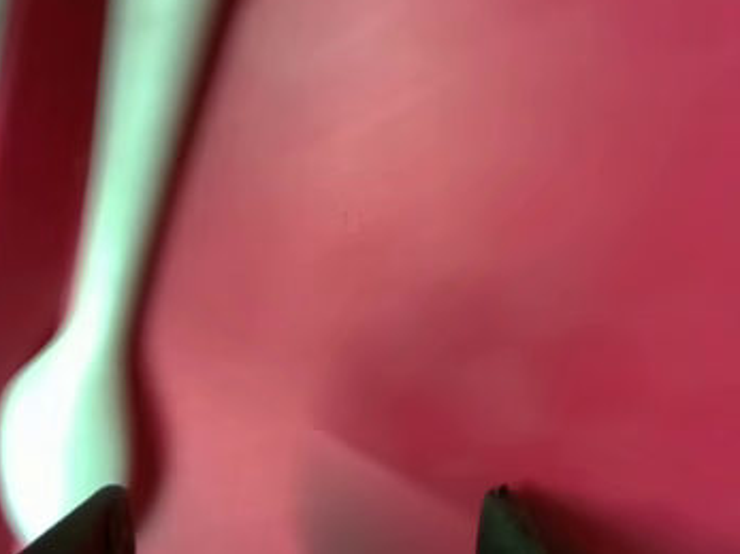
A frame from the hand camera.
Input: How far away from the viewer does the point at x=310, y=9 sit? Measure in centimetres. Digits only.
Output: 10.7
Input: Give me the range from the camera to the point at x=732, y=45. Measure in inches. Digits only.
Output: 3.4
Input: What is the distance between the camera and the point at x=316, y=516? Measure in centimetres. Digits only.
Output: 11.8
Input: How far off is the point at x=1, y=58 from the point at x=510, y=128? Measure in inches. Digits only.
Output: 3.5
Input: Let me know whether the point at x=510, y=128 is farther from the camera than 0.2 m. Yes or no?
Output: no
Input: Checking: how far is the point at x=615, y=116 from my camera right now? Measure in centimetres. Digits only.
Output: 9.2
